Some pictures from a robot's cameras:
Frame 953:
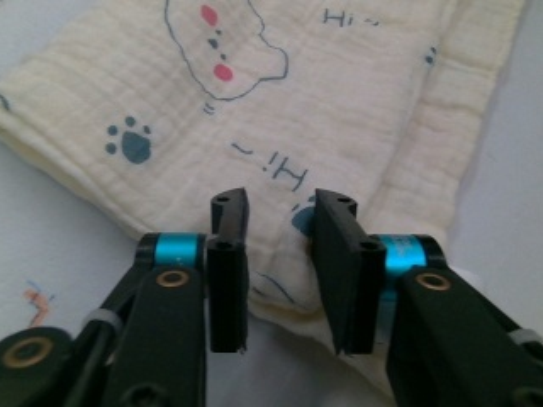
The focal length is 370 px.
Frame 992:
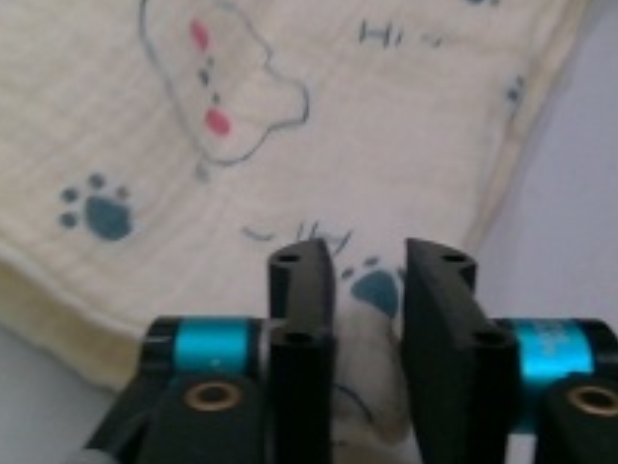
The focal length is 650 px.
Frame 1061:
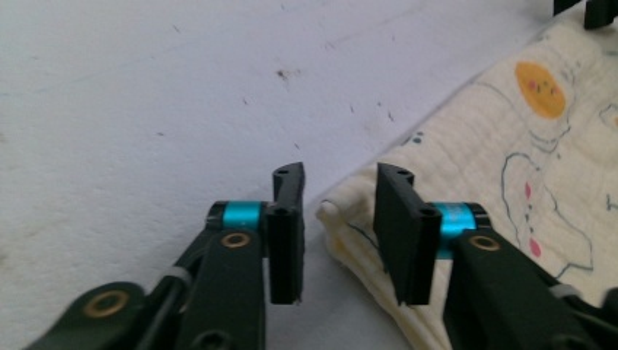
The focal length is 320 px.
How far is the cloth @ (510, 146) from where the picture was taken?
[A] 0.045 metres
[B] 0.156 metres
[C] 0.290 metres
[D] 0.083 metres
[B]

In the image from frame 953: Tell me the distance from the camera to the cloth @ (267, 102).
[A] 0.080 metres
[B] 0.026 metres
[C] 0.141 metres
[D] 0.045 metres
[C]

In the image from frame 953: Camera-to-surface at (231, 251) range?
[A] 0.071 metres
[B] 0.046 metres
[A]

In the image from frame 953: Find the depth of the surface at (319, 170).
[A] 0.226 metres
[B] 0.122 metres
[B]

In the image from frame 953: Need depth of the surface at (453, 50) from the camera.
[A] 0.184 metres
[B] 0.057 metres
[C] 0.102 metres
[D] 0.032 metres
[A]

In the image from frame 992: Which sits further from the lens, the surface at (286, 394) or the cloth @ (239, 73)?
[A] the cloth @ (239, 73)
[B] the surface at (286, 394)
[A]

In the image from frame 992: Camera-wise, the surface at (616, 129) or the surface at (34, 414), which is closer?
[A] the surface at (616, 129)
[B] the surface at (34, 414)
[B]

